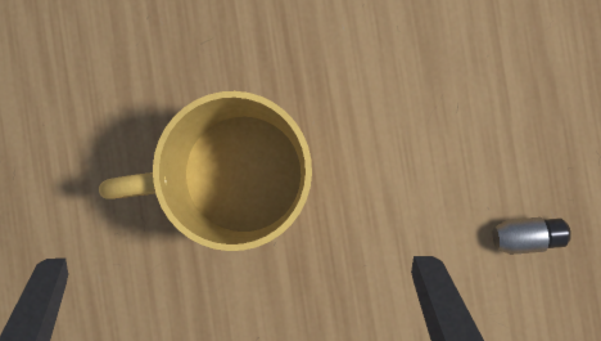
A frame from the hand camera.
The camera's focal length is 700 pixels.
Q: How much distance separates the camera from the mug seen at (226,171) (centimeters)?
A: 41.9 centimeters
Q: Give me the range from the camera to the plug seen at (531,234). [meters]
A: 0.407 meters
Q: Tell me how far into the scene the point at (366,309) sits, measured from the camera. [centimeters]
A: 42.4 centimeters
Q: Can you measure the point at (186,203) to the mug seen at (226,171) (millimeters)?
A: 41 millimeters
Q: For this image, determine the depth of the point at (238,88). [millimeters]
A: 425 millimeters
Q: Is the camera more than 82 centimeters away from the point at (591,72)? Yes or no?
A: no
